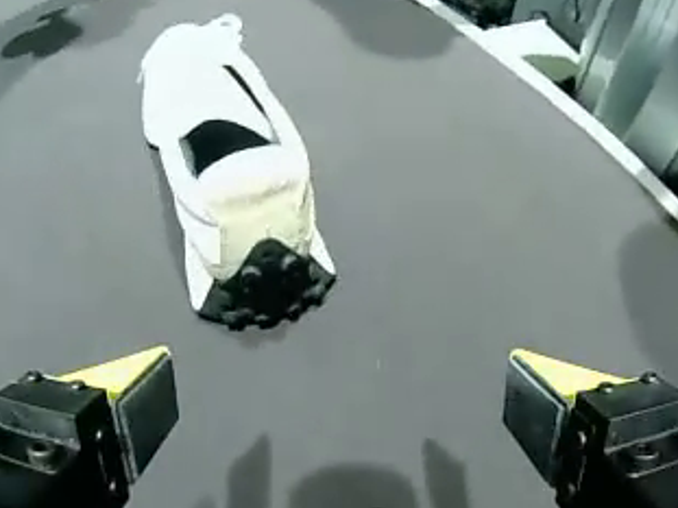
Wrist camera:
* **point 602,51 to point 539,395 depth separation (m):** 0.560
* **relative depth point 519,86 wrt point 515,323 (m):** 0.160
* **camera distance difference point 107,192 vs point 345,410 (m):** 0.078
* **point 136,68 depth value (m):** 0.428
